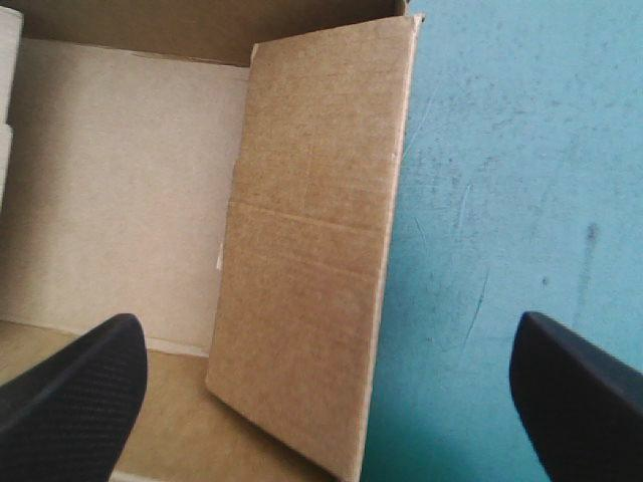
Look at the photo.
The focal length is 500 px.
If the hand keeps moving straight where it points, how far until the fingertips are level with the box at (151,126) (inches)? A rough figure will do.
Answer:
Approximately 8 inches.
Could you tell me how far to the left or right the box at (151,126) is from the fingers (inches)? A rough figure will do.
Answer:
4 inches left.
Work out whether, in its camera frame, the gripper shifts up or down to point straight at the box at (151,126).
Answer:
Up.
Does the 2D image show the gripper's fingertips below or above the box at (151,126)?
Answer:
Below.
